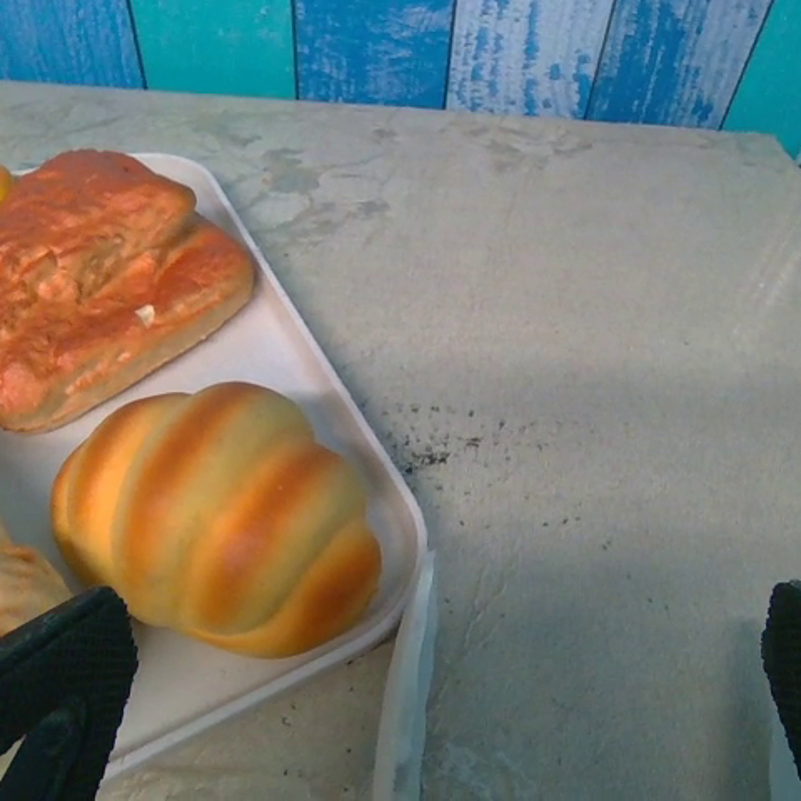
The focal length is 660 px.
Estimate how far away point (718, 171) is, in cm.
38.8
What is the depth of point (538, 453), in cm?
23.1
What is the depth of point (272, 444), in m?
0.16
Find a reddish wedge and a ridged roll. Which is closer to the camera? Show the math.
Reddish wedge: pixel (87, 284), depth ≈ 22.2 cm
Ridged roll: pixel (221, 518), depth ≈ 15.2 cm
Compare the depths: 15.2 < 22.2
Closer to the camera: ridged roll
